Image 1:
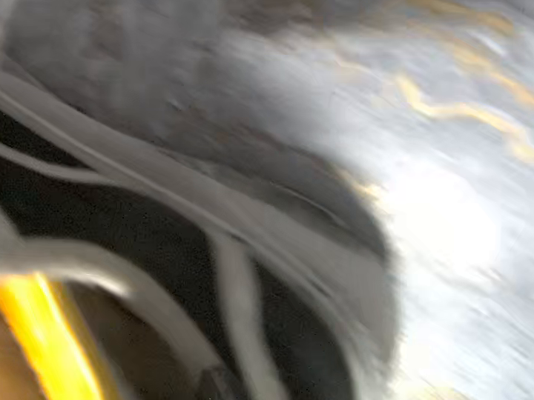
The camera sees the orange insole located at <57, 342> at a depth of 12.0 cm.
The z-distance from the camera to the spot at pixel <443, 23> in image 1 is 14.6 cm.
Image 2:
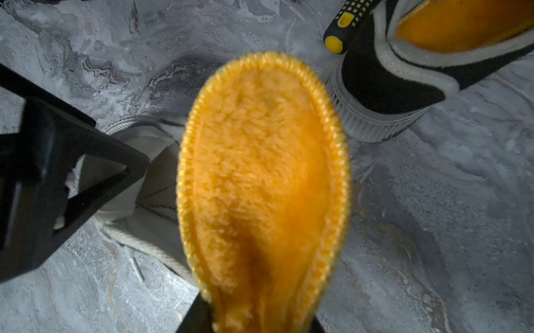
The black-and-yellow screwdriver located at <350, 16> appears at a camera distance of 20.9 cm.
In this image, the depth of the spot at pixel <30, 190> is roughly 9.3 cm.
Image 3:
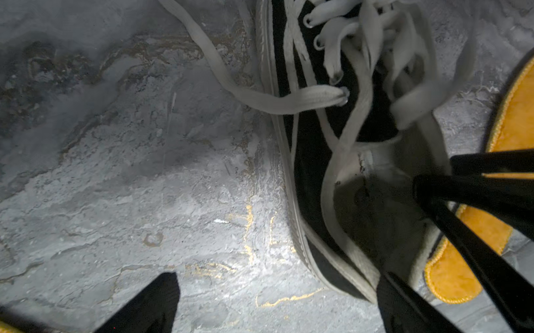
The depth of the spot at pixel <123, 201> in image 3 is 17.2 cm.
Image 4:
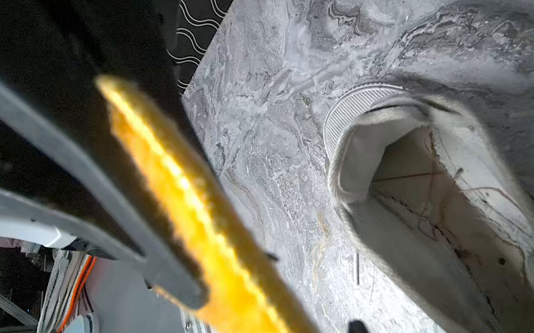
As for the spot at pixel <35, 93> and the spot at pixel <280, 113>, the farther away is the spot at pixel <280, 113>.
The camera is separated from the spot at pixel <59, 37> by 7.0 cm.
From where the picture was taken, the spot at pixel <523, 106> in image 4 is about 19.3 cm away.
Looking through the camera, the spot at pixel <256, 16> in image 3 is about 16.4 cm away.
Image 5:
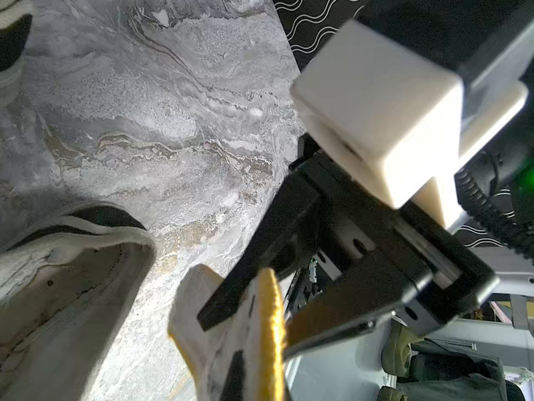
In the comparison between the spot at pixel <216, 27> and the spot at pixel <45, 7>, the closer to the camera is the spot at pixel <45, 7>.
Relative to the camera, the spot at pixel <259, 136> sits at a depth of 44.8 cm.
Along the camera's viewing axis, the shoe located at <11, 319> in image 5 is 17.7 cm out.
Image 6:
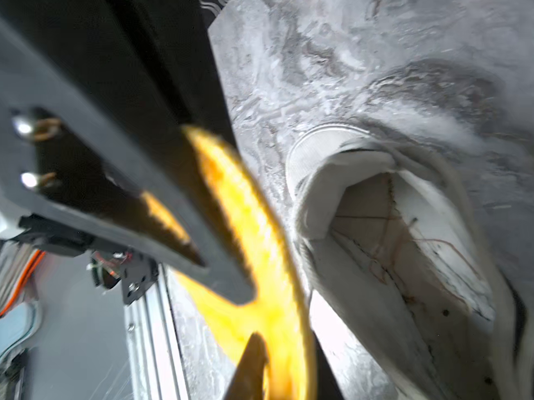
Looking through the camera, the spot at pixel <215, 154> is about 6.8 cm away.
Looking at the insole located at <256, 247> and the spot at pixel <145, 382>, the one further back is the spot at pixel <145, 382>.
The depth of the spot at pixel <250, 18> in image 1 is 14.9 cm.
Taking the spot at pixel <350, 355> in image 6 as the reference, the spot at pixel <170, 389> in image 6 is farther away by 10.8 cm.
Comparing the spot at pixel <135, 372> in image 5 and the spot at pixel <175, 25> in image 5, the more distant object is the spot at pixel <175, 25> in image 5.
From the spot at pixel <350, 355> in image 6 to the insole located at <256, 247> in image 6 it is 18.7 cm.
